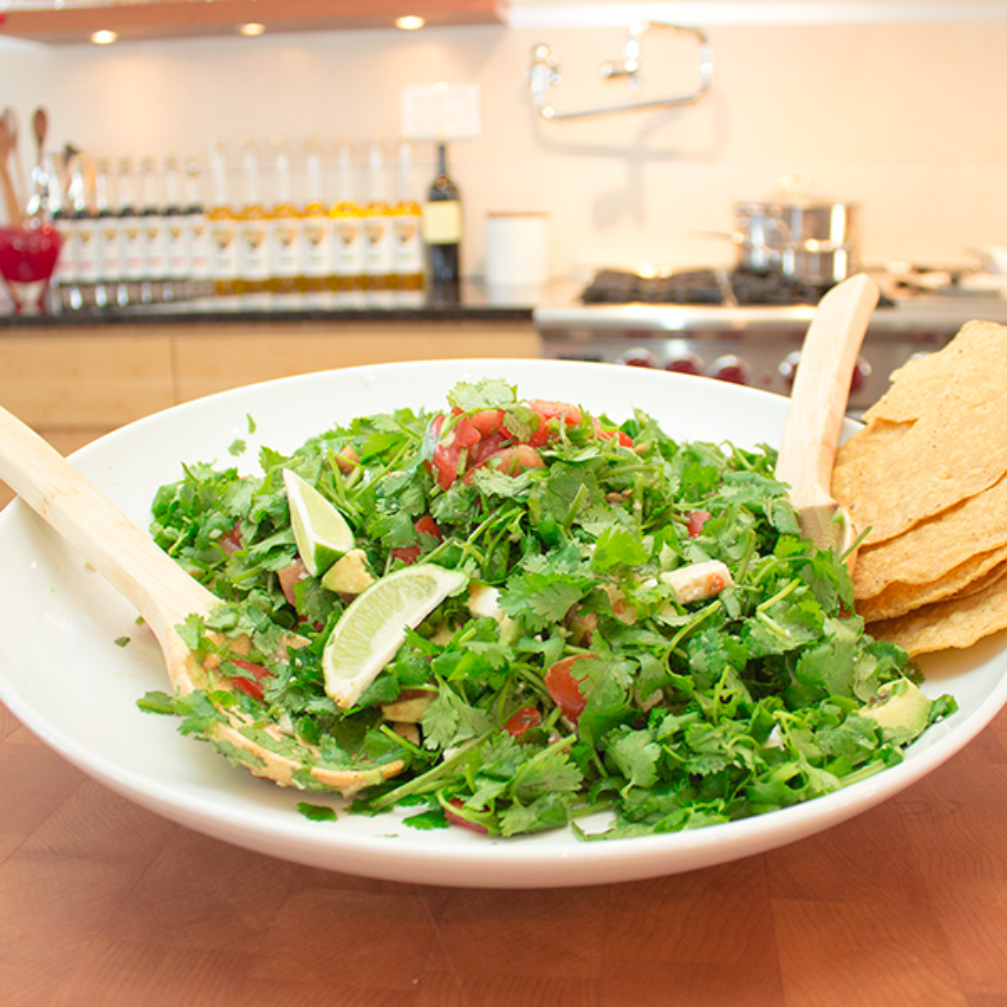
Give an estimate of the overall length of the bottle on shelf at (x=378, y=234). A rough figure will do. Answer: 1ft.
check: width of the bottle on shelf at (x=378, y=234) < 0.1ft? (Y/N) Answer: N.
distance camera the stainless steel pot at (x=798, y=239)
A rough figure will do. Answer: 9ft.
